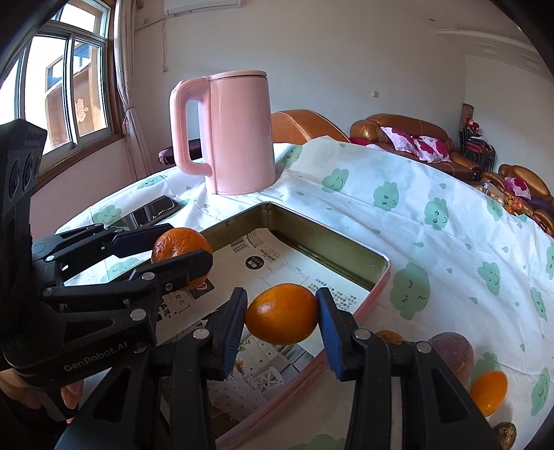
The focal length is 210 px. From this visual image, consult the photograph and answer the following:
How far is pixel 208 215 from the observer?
297mm

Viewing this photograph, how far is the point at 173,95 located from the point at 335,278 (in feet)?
1.065

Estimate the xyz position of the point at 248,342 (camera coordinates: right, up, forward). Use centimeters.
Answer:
(-2.4, -7.9, 14.7)

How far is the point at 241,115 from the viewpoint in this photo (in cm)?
28.9

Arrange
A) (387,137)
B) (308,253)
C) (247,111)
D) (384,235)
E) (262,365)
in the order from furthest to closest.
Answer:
(387,137), (247,111), (384,235), (308,253), (262,365)

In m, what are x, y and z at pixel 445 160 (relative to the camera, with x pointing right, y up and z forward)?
(2.190, 1.028, 2.035)

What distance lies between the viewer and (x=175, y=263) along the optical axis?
4.23 inches

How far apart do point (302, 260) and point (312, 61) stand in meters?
2.551

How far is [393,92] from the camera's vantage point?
2.108m

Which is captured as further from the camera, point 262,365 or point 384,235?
point 384,235

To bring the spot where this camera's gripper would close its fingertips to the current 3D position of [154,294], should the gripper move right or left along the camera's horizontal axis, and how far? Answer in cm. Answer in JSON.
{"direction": "left", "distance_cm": 6.0}

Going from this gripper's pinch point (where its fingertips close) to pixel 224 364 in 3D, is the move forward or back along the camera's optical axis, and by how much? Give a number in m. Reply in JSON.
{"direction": "back", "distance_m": 0.062}

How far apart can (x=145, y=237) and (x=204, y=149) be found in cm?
24.2

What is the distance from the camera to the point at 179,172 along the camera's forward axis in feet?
1.296

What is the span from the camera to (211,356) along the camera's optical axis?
0.068m

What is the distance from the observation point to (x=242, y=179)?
0.347 m

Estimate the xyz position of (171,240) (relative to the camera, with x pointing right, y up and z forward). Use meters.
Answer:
(-0.075, -0.001, 0.133)

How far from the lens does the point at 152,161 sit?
184.7 centimetres

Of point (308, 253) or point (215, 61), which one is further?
point (215, 61)

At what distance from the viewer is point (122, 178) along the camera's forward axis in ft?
4.733

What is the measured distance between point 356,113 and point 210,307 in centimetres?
282.4

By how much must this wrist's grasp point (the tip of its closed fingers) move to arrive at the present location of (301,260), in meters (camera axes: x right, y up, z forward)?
(0.022, 0.014, 0.089)

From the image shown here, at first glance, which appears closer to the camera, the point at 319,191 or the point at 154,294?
the point at 154,294

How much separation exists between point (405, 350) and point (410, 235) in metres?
0.228

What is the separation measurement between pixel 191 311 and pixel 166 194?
27.9 centimetres

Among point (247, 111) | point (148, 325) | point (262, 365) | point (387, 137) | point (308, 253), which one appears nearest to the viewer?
point (148, 325)

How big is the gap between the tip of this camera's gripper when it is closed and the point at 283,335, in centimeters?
3.4
